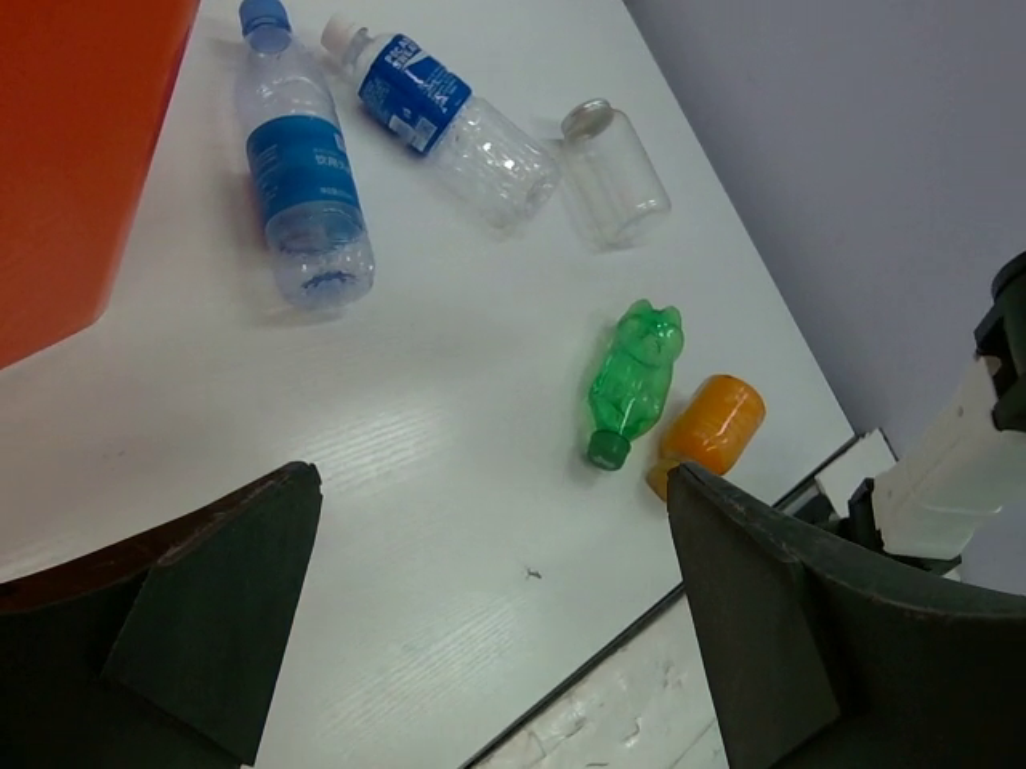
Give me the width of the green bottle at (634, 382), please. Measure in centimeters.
Approximately 6cm
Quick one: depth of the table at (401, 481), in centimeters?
Approximately 41cm
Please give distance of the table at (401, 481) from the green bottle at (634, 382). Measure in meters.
Approximately 0.20m
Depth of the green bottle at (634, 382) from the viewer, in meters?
Approximately 0.50m
